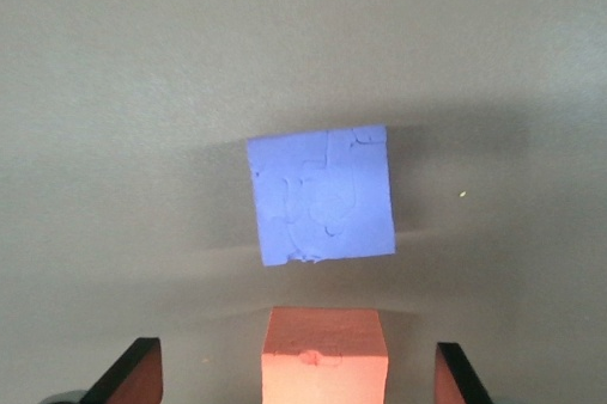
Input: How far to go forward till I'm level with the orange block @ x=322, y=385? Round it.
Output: 6 cm
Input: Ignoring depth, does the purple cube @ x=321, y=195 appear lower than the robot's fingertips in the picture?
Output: No
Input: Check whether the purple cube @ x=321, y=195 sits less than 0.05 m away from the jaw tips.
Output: No
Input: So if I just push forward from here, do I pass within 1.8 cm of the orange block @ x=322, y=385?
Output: No
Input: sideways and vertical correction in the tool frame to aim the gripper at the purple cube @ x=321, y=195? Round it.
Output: Right by 1 cm, then up by 6 cm
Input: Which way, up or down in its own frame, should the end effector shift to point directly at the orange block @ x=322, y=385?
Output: Down
